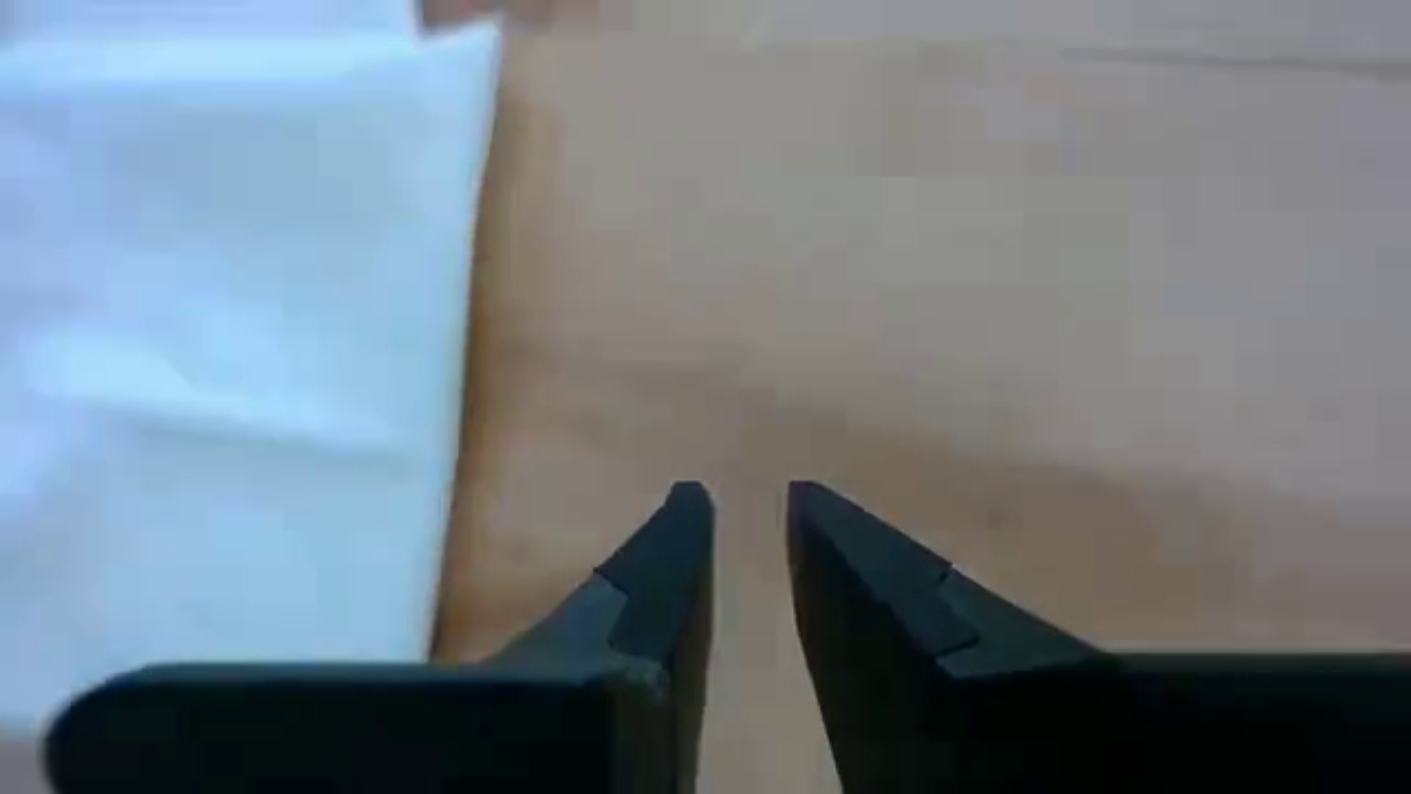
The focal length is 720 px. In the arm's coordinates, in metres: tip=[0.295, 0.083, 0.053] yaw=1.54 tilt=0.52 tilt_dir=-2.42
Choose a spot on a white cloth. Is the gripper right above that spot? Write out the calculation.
White cloth: pixel (243, 168)
Going straight down, the gripper lands at: (846, 478)
Gap right in the image ≈ -0.191 m
Gap up in the image ≈ 0.093 m
Image right, in the arm's axes = (cos(yaw), sin(yaw)) = (cos(1.54), sin(1.54)) = (0.031, 1.000)
Image up, in the arm's axes = (-sin(yaw), cos(yaw)) = (-1.000, 0.031)
Move = gap right × image right + gap up × image up = -0.191 × (0.031, 1.000) + 0.093 × (-1.000, 0.031) = (-0.099, -0.188) m
Goal = tip + move = (0.295, 0.083) + (-0.099, -0.188) = (0.196, -0.105) m
Distance to move = √((-0.099)² + (-0.188)²) = 0.212 m
Lined up (within 0.02 m)? 0.212 ≥ 0.02, so no
